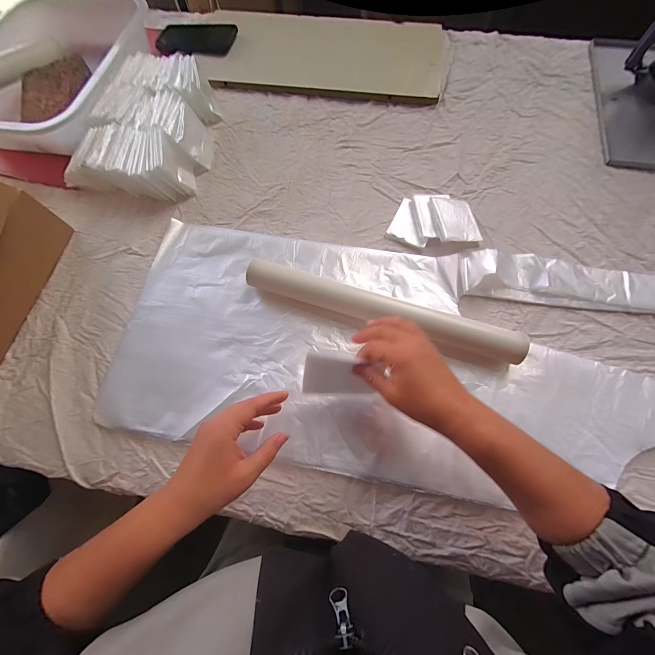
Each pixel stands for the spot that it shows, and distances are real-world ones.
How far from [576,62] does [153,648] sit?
101.4cm

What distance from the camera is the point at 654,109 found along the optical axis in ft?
1.730

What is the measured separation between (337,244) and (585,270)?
1.154ft

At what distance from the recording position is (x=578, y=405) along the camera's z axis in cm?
35.0

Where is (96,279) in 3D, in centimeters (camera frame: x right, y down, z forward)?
(-34.3, -7.2, 43.7)

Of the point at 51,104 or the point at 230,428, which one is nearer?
the point at 230,428

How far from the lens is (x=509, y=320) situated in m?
0.402

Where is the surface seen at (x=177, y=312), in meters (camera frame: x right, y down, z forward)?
(-0.210, -0.021, 0.413)

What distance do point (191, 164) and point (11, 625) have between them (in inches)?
22.07

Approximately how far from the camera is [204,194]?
493 millimetres

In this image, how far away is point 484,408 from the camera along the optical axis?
0.852 feet

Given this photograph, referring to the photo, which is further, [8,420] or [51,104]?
[51,104]

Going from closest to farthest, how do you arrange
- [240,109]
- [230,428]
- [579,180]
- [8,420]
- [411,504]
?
1. [230,428]
2. [411,504]
3. [8,420]
4. [579,180]
5. [240,109]

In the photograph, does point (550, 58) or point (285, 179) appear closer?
point (285, 179)

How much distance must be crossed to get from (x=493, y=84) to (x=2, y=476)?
1.068 m

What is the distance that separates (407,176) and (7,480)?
2.605 ft

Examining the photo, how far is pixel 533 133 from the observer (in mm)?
519

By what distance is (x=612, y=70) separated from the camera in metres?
0.557

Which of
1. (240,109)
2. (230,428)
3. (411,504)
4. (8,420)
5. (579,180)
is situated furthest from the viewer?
(240,109)

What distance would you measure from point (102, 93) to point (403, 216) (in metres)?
0.537

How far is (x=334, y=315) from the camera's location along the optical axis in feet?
1.309

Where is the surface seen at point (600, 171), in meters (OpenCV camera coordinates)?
(0.448, -0.256, 0.483)

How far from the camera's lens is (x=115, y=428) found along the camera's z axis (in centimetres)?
36.3
